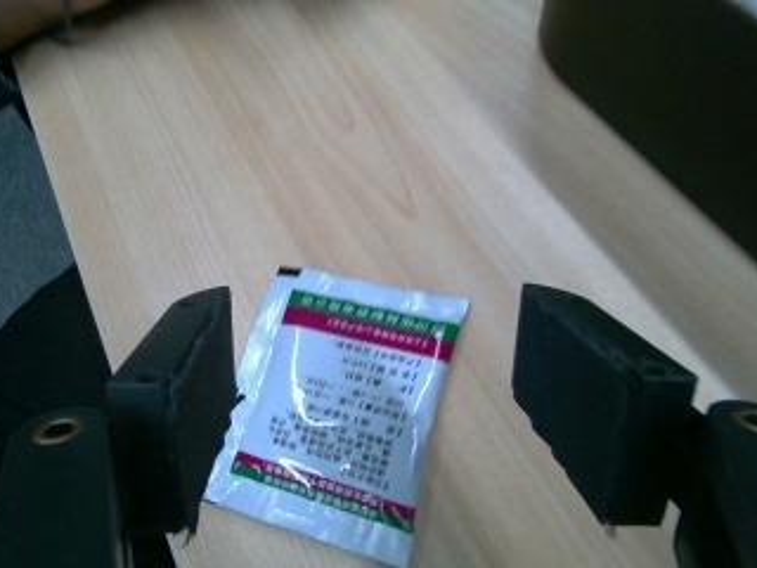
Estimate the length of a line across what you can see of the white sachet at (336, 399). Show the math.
Real span ≈ 8.2 cm
Edge pixels: (306, 533), (364, 282)
Span in the image = √((364 − 306)² + (533 − 282)²) = 258 px
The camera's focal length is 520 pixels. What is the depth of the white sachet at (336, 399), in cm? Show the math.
Distance = focal length × real span / span in the image = 520 × 8.2 / 258 = 16.5 cm
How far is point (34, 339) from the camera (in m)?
0.32
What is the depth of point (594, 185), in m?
0.18
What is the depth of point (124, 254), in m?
0.21
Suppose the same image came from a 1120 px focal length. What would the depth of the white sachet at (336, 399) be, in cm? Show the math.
Distance = focal length × real span / span in the image = 1120 × 8.2 / 258 = 35.6 cm
